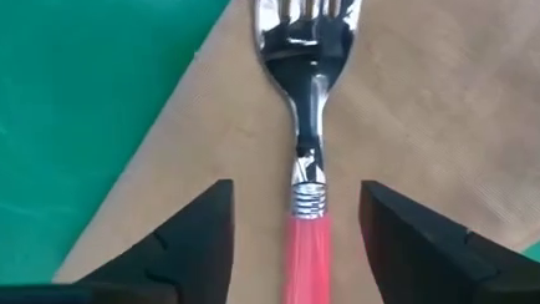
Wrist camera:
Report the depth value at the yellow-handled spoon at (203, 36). This photo doesn't show any yellow-handled spoon.
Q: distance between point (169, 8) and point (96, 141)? ~1.9 inches.
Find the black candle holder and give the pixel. I don't see any black candle holder in this image.
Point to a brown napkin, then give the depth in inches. (472, 67), 4.3 inches
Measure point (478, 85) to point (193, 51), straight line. ~3.2 inches.
